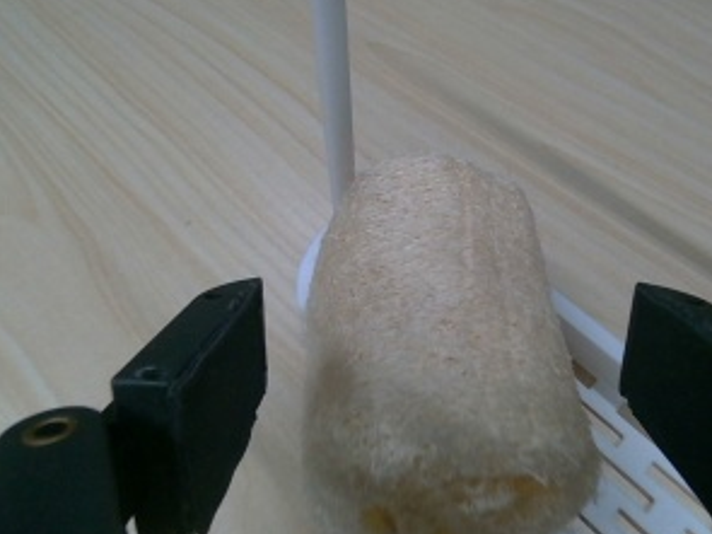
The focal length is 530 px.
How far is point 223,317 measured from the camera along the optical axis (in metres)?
0.083

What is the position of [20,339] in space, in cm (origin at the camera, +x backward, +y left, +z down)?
(-17.7, 10.8, 2.4)

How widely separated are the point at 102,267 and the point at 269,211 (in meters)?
0.061

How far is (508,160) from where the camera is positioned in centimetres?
20.8

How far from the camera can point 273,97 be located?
0.234 meters

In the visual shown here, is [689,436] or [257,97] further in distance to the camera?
[257,97]

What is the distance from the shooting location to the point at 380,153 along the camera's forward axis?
213 mm

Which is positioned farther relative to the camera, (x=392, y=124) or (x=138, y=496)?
(x=392, y=124)

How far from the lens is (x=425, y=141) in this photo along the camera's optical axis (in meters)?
0.215

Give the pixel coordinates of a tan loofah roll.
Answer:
[438,373]

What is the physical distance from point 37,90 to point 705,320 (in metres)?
0.269

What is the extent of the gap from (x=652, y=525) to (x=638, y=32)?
0.740 ft

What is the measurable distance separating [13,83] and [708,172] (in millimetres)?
300

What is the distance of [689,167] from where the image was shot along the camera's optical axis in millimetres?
203

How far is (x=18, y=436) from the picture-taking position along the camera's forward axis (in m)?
0.064

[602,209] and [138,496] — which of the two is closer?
[138,496]

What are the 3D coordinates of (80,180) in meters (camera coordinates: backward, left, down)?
(-0.213, 0.107, -0.034)

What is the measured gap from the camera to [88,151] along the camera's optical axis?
0.221 meters
